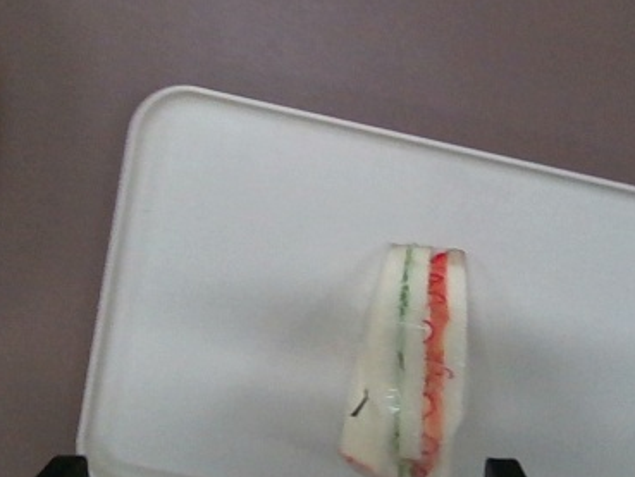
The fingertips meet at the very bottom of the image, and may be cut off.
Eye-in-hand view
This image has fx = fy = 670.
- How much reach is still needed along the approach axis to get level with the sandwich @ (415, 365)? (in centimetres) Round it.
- 23 centimetres
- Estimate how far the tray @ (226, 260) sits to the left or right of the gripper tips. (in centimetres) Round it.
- left by 6 centimetres
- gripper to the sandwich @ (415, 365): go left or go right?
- right
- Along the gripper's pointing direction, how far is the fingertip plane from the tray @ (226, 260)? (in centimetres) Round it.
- 26 centimetres
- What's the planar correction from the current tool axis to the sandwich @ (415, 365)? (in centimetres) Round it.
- right by 6 centimetres and down by 5 centimetres
